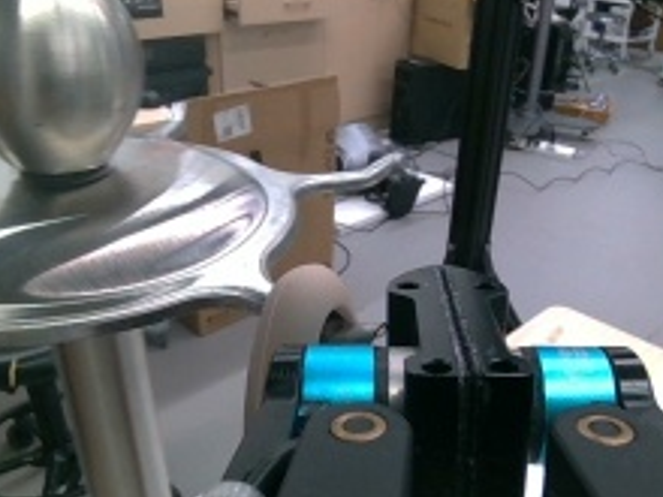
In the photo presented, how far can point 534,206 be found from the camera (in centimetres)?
280.4

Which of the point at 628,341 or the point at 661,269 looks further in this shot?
the point at 661,269

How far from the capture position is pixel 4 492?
131.1 centimetres

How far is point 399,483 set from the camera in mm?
61

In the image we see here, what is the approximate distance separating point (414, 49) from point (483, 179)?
2198 millimetres

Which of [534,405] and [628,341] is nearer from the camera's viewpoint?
[534,405]

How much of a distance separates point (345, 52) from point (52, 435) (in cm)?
242.8

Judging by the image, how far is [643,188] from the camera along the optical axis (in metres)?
3.023

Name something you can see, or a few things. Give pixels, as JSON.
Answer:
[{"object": "egg-shaped knob", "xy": [40, 58]}]

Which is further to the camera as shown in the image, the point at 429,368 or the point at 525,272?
the point at 525,272

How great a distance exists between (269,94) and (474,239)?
0.655 meters

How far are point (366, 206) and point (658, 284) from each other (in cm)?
114.1

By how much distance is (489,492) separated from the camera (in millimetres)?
83

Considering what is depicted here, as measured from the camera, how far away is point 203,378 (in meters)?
1.729

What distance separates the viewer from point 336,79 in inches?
74.10

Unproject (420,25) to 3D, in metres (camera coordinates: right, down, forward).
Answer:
(0.471, -1.165, 3.482)

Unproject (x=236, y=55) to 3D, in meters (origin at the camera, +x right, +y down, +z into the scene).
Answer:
(-0.391, -0.803, 2.828)

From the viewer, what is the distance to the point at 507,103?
4.887ft
